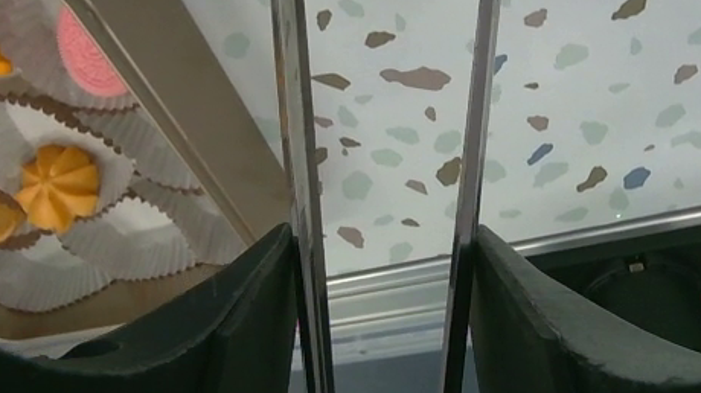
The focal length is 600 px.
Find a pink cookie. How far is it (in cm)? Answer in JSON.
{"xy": [83, 58], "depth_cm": 25.1}
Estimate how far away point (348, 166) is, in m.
0.31
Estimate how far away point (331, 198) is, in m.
0.33
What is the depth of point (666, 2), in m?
0.24
